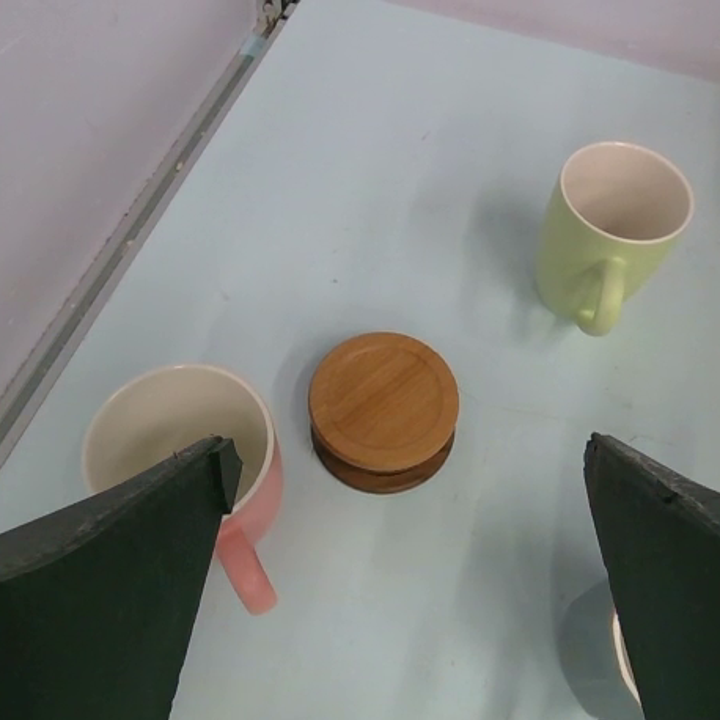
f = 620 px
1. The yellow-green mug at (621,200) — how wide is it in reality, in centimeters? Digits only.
7.6
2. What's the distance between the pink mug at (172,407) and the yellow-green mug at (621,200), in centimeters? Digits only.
30.8
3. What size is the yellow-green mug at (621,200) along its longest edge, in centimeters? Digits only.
11.7
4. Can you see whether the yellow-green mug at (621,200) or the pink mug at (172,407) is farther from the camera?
yellow-green mug
